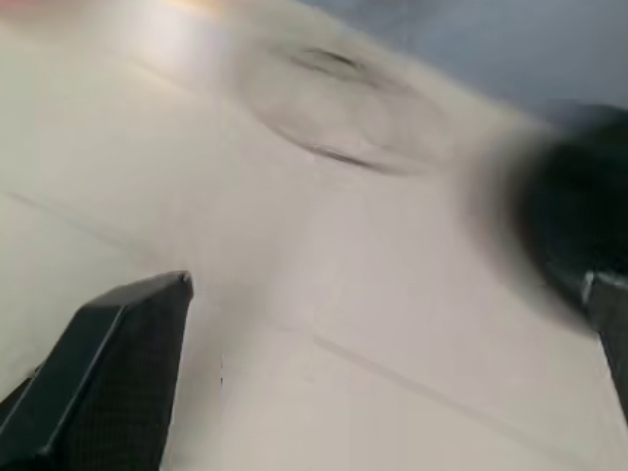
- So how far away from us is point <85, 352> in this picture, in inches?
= 3
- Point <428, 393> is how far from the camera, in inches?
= 13
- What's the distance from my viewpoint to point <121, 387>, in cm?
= 7
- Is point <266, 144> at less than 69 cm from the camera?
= yep
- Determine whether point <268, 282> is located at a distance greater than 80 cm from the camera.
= nope
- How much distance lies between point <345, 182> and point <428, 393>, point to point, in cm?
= 18
